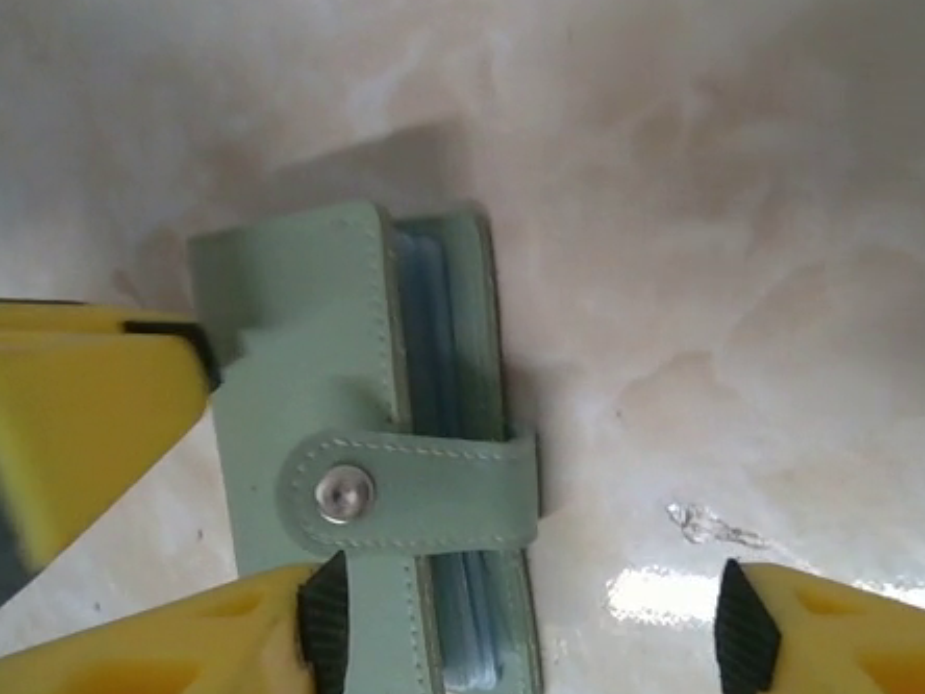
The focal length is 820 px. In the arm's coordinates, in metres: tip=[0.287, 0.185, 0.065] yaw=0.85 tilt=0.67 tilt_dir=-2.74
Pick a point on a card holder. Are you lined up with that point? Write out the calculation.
Card holder: pixel (338, 388)
Where the gripper would land if lowered straight down: (720, 453)
Offset right in the image ≈ -0.065 m
Offset up in the image ≈ 0.007 m
Image right, in the arm's axes = (cos(yaw), sin(yaw)) = (cos(0.85), sin(0.85)) = (0.660, 0.751)
Image up, in the arm's axes = (-sin(yaw), cos(yaw)) = (-0.751, 0.660)
Move = offset right × image right + offset up × image up = -0.065 × (0.660, 0.751) + 0.007 × (-0.751, 0.660) = (-0.048, -0.044) m
Goal = tip + move = (0.287, 0.185) + (-0.048, -0.044) = (0.239, 0.141) m
Distance to move = √((-0.048)² + (-0.044)²) = 0.065 m
Lined up (within 0.02 m)? 0.065 ≥ 0.02, so no
